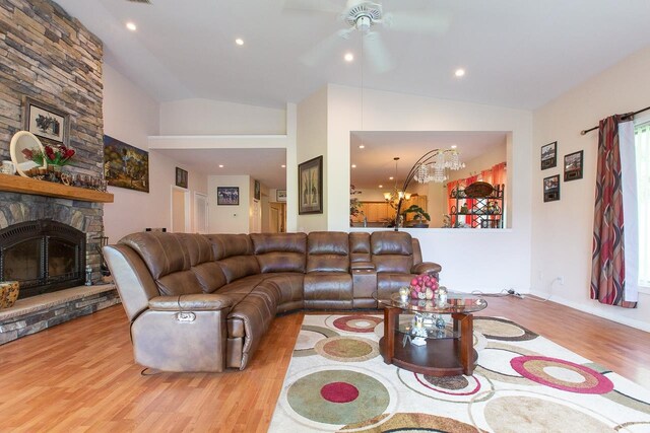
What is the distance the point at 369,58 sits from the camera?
12.7ft

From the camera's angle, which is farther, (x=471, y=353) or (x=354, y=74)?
(x=354, y=74)

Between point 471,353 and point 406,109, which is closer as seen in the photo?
point 471,353

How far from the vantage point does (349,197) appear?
16.0 feet

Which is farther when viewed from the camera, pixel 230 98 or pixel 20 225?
pixel 230 98

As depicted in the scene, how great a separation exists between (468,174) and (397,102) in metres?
3.39

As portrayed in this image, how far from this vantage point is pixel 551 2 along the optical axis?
2549 millimetres

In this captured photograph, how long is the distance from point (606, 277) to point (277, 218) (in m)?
10.4

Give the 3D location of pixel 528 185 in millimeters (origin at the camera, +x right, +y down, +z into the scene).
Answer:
(3287, -508, 4633)

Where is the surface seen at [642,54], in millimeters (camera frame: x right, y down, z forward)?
(3300, -1690, 2984)

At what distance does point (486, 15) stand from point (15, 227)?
5.30 m

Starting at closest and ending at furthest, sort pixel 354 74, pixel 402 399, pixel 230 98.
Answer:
pixel 402 399 < pixel 354 74 < pixel 230 98

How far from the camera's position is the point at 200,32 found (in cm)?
375

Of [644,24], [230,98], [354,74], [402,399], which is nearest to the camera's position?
[402,399]

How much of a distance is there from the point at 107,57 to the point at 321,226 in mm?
4363

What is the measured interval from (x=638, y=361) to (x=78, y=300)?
18.0 ft

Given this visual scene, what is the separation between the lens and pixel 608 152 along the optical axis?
3.20 metres

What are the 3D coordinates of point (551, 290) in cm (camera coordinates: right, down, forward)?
(331, 108, 418)

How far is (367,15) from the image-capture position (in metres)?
2.29

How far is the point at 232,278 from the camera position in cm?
332

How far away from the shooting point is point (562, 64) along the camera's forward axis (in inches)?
133

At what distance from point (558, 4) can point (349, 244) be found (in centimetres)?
329

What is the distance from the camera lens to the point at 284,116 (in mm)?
6242
